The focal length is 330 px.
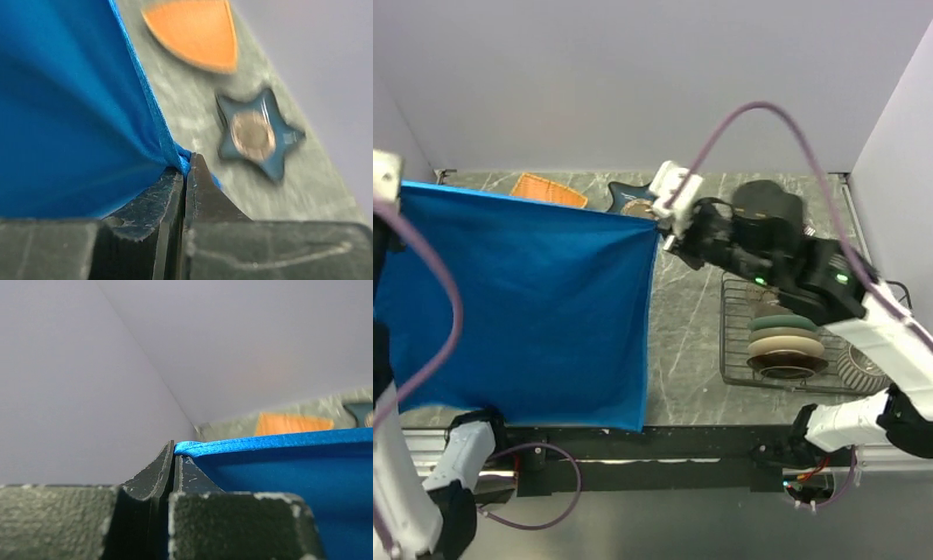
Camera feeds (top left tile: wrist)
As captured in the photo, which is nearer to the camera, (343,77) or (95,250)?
(95,250)

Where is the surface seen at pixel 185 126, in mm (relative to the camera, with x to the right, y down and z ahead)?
(-1, -28, 665)

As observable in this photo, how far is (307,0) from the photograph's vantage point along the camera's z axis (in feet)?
2.138

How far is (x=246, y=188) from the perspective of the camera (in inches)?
26.11

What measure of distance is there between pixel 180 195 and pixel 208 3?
29.56 inches

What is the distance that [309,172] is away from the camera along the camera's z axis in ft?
2.394

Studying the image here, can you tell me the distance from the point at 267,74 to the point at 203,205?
74.9 cm

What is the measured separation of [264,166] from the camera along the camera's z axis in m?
0.665

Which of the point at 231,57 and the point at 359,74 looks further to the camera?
the point at 231,57

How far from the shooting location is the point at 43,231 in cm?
3.4

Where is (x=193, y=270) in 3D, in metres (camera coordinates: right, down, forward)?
(0.001, 0.012, 0.032)

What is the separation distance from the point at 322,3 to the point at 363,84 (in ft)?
0.580

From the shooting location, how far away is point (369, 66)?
1.971 ft

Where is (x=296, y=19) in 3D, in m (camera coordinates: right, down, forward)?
(0.237, -0.259, 0.692)

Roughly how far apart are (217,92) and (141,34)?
0.677 ft

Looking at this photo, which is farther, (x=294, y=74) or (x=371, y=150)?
(x=294, y=74)

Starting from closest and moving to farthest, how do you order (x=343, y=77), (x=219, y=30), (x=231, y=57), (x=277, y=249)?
(x=277, y=249) → (x=343, y=77) → (x=231, y=57) → (x=219, y=30)

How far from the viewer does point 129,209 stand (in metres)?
0.086

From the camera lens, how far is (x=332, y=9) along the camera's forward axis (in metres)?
0.615

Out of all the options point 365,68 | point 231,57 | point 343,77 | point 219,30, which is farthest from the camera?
point 219,30

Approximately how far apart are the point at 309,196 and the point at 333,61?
0.942 feet

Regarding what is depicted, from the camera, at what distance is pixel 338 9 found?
1.988 ft

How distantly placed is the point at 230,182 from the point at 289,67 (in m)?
0.314
